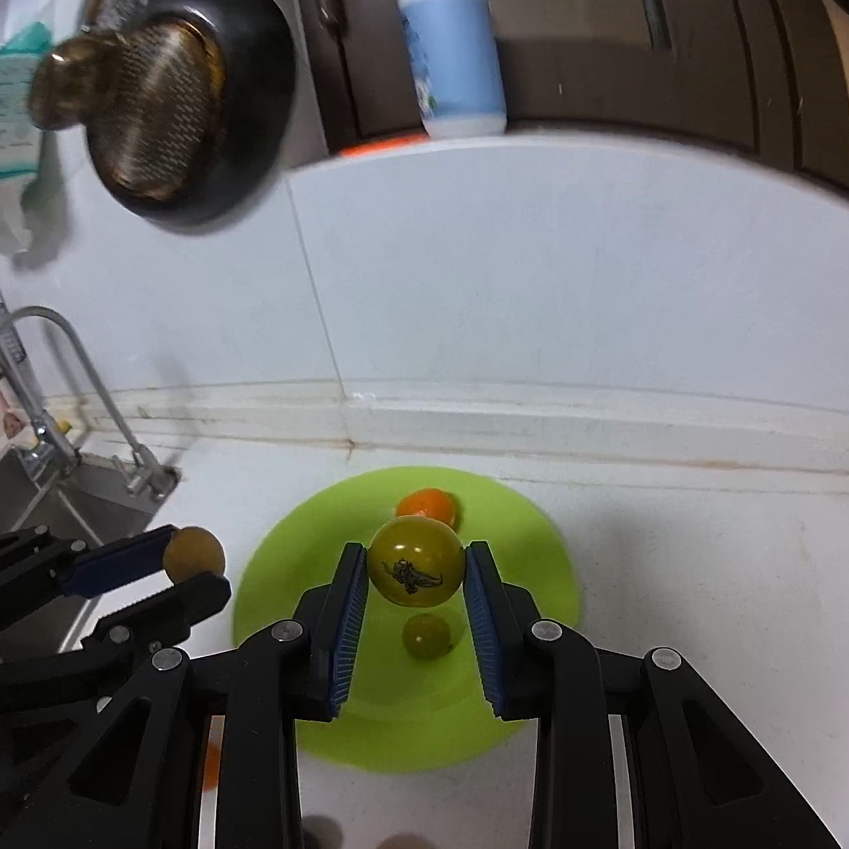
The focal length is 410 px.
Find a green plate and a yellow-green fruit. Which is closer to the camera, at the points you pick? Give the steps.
Green plate: pixel (410, 716), depth ~ 18.5 cm
Yellow-green fruit: pixel (414, 557), depth ~ 11.2 cm
Compare the depths: 11.2 < 18.5
Closer to the camera: yellow-green fruit
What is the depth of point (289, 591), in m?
0.255
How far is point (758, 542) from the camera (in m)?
0.223
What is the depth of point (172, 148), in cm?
19.0
